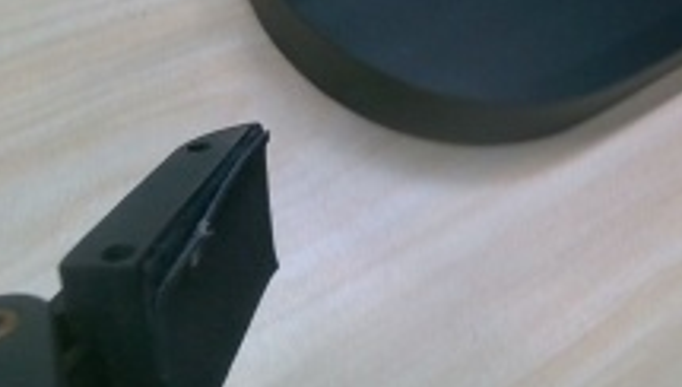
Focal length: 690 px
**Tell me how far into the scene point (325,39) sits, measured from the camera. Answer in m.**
Approximately 0.181 m.

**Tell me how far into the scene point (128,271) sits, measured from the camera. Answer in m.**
Approximately 0.069 m.

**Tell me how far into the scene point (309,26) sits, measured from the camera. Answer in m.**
Approximately 0.182 m.

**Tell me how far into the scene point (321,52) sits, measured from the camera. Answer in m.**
Approximately 0.187 m.

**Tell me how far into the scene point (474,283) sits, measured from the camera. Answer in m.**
Approximately 0.191 m.

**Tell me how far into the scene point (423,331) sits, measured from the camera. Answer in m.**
Approximately 0.186 m.

